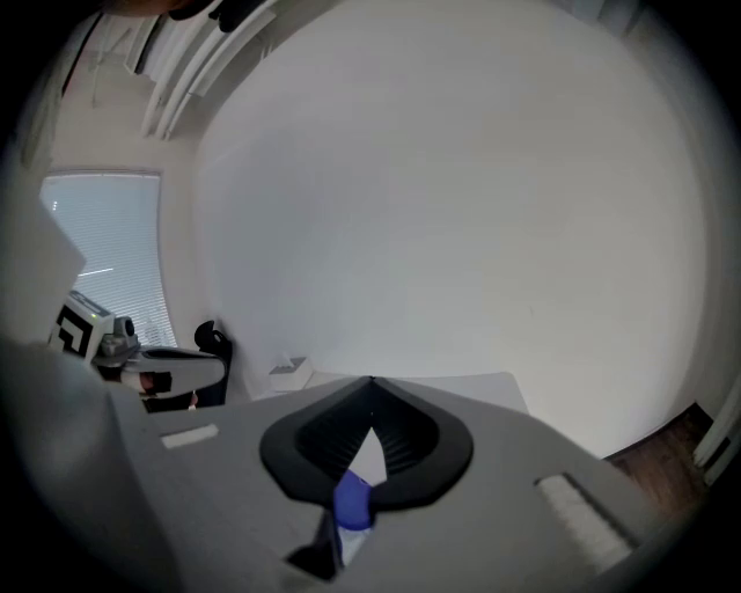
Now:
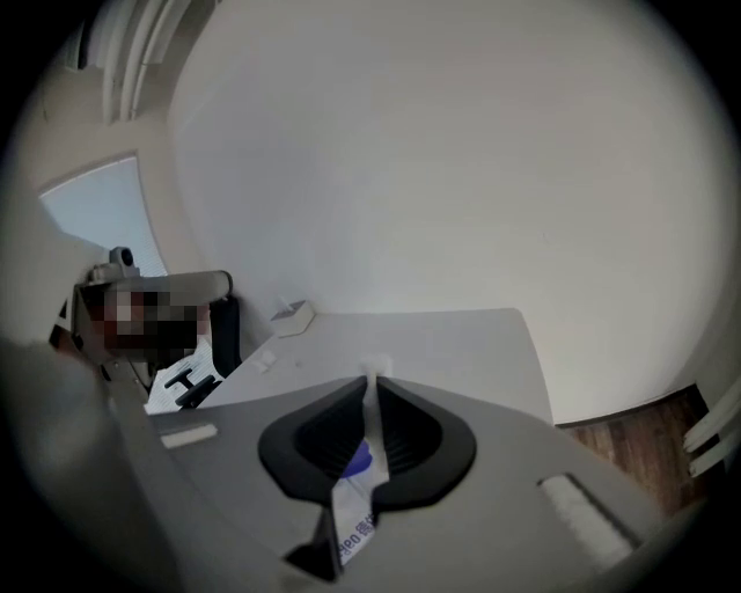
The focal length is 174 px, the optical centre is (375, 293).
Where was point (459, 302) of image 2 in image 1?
[455, 368]
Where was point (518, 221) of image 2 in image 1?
[506, 298]
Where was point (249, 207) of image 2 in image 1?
[263, 260]
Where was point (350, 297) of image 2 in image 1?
[352, 359]
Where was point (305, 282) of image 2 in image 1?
[308, 339]
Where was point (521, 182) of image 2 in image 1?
[509, 266]
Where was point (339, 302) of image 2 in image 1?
[340, 363]
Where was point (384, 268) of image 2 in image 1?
[388, 335]
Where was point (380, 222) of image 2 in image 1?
[387, 296]
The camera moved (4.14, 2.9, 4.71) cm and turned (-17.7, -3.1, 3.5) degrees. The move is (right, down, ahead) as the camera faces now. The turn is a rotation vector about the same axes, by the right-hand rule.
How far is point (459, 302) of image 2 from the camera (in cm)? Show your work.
In image 1: (455, 368)
Lens distortion: too large to triangulate
Depth by eye ≈ 40.5 cm
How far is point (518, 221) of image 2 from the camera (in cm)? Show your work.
In image 1: (506, 298)
Lens distortion: too large to triangulate
Depth by eye ≈ 26.7 cm
